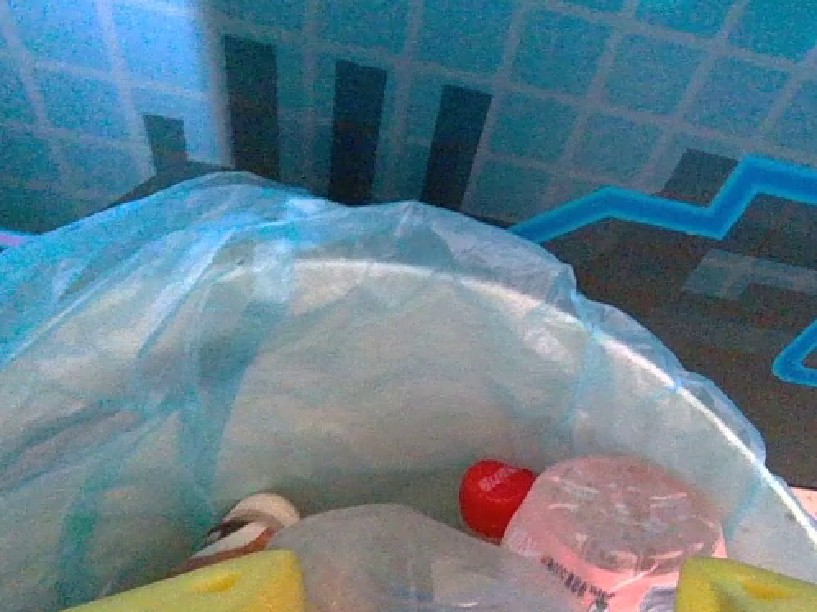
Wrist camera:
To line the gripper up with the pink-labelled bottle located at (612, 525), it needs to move 3.4 centimeters right.
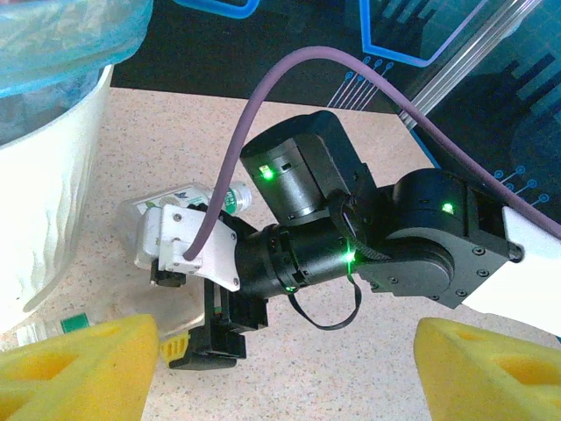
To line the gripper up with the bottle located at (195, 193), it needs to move 10.3 centimeters left.
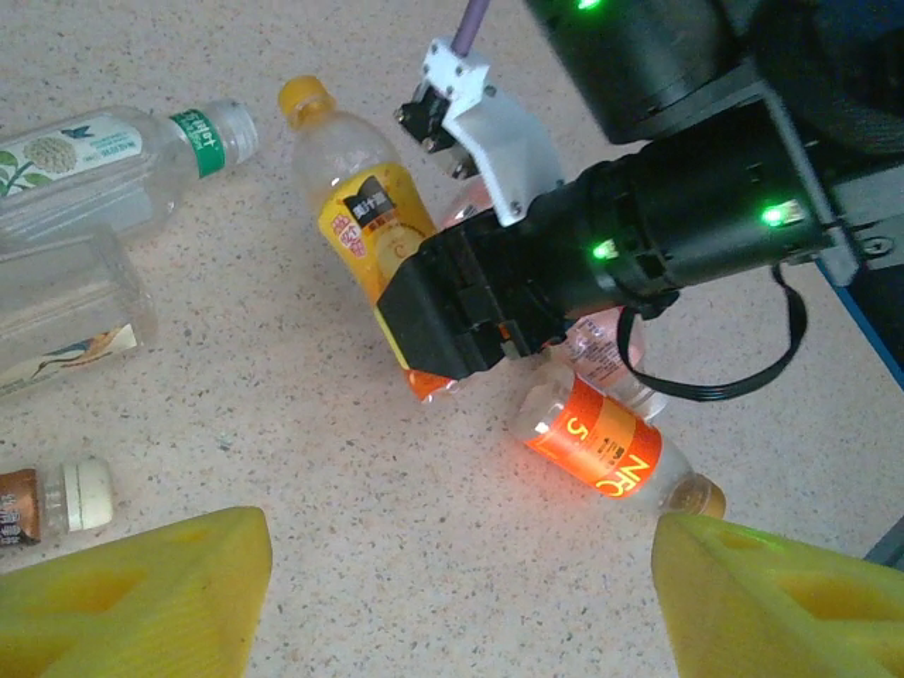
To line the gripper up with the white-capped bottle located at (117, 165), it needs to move 18.8 centimeters left.
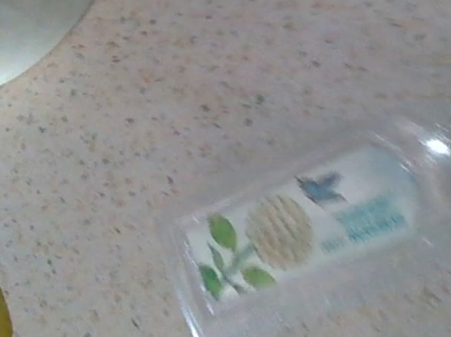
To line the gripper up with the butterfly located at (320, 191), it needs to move 1.7 centimeters right.
